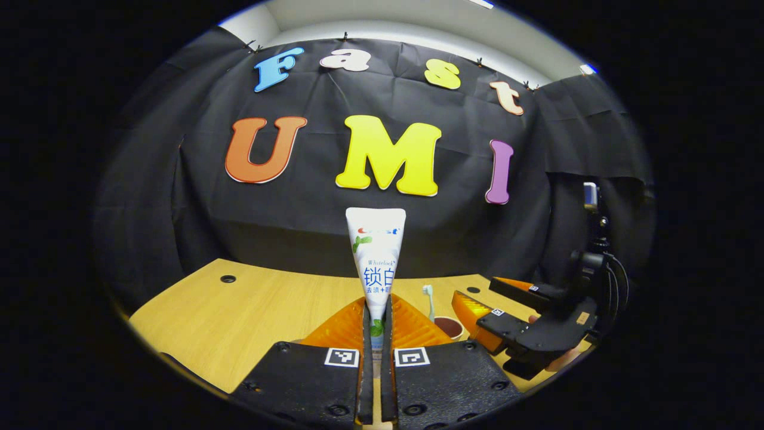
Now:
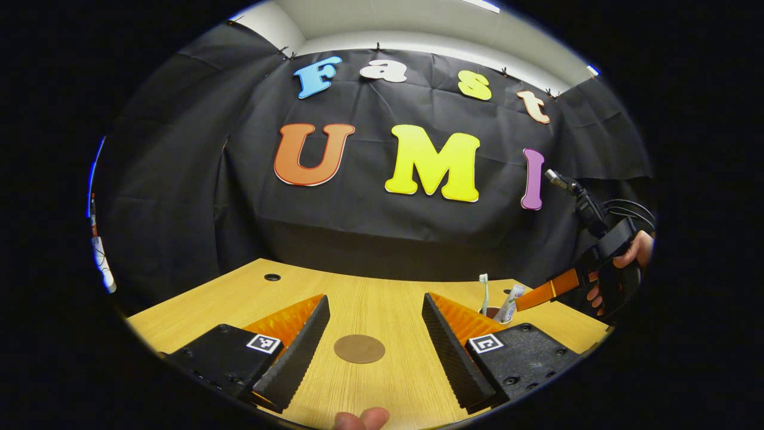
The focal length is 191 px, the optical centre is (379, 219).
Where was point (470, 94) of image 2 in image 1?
[437, 83]
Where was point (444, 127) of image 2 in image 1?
[403, 117]
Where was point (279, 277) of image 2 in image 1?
[235, 278]
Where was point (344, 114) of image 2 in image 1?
[297, 106]
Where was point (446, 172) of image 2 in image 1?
[402, 164]
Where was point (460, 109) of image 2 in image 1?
[423, 98]
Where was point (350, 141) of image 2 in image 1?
[302, 134]
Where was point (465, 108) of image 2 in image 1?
[430, 98]
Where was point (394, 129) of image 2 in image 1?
[347, 120]
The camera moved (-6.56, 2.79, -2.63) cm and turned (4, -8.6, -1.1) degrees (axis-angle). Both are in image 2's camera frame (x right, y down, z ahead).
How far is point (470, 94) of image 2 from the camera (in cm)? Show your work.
Same point in image 1: (437, 83)
Lens distortion: too large to triangulate
Estimated depth ~ 61.3 cm
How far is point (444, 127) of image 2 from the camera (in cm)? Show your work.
Same point in image 1: (403, 117)
Lens distortion: too large to triangulate
Estimated depth ~ 61.8 cm
